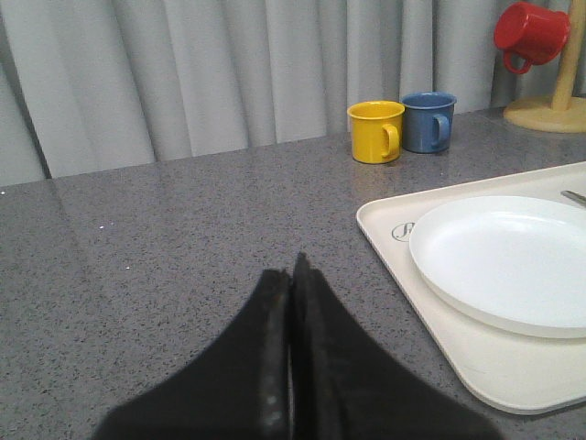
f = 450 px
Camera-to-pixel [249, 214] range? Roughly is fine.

53 centimeters

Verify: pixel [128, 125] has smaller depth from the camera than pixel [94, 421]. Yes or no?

no

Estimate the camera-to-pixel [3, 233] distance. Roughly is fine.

54 centimeters

